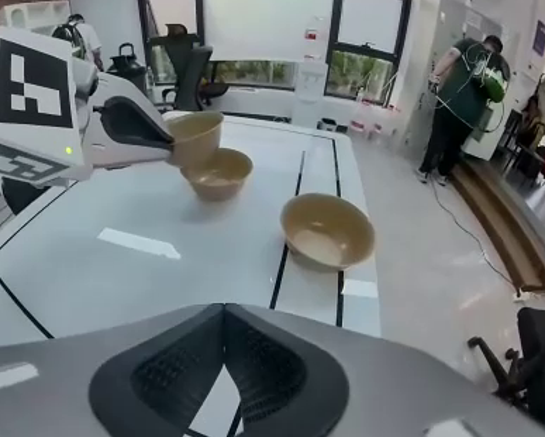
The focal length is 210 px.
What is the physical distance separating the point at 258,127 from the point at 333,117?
226.0 centimetres

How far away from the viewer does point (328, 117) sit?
2467mm

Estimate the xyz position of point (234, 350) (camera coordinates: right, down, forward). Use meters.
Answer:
(-0.016, 0.065, 0.096)

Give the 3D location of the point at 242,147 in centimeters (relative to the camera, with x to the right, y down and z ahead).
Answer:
(-6.6, -16.7, 48.0)

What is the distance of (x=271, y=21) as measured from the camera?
2.000 metres

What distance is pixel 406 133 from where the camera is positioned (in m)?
2.226

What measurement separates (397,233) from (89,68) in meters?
1.708

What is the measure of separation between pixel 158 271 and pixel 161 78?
11.648 feet

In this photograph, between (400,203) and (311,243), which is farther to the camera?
(400,203)

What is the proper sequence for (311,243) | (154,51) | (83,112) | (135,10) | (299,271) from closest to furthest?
1. (83,112)
2. (299,271)
3. (311,243)
4. (135,10)
5. (154,51)

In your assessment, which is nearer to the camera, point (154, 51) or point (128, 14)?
point (128, 14)

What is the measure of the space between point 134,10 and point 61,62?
3456 millimetres

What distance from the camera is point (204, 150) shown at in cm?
24.2

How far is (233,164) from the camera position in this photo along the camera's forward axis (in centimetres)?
35.9

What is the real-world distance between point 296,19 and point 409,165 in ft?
7.022

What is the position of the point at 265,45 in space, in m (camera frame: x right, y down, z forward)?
(0.006, -2.164, 2.215)

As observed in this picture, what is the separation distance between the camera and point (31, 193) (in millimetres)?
426

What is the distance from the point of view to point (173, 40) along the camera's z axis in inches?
67.01

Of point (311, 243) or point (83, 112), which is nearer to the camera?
point (83, 112)

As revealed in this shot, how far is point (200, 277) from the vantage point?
9.47 inches

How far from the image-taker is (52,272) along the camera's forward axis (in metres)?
0.188

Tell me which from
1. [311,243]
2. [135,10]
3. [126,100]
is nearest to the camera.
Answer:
[126,100]

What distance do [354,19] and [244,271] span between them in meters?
3.125
